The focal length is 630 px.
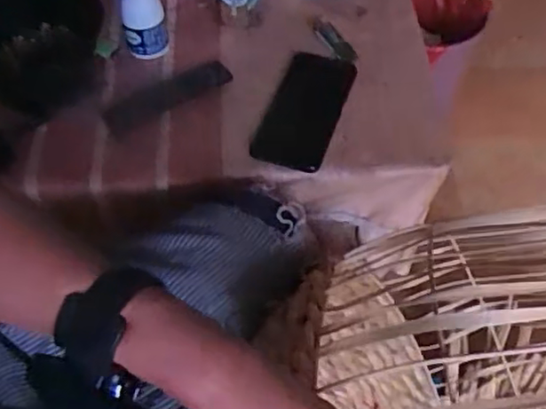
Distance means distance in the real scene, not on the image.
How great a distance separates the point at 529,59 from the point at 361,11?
77.4cm

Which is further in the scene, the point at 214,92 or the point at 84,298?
the point at 214,92

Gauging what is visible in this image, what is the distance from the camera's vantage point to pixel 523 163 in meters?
1.151

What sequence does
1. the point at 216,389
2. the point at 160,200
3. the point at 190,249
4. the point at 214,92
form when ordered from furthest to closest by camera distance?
the point at 214,92
the point at 160,200
the point at 190,249
the point at 216,389

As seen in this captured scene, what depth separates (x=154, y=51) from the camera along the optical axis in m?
0.735

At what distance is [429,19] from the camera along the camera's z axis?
116.2cm

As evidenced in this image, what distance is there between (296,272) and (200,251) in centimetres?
8.6

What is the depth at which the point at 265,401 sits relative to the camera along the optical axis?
300 mm

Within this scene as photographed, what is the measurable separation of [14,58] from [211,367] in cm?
57.0

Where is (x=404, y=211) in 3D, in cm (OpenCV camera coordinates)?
(14.5, 0.8, 69.0)

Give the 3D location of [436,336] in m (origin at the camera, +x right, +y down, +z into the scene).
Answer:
(0.204, 0.165, 0.783)

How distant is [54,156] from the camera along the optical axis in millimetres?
698

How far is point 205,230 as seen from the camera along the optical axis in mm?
553

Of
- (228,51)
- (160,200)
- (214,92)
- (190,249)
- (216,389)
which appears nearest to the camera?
(216,389)

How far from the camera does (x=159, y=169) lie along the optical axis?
2.112 ft

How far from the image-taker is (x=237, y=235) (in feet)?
1.813

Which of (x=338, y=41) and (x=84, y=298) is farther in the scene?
(x=338, y=41)

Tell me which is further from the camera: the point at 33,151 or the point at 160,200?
the point at 33,151

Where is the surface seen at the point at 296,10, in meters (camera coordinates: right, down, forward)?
(0.029, -0.243, 0.785)

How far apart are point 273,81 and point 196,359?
482mm

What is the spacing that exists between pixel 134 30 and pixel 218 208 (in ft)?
0.853

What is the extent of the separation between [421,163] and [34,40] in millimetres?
463

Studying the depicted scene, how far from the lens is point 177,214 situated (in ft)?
1.924
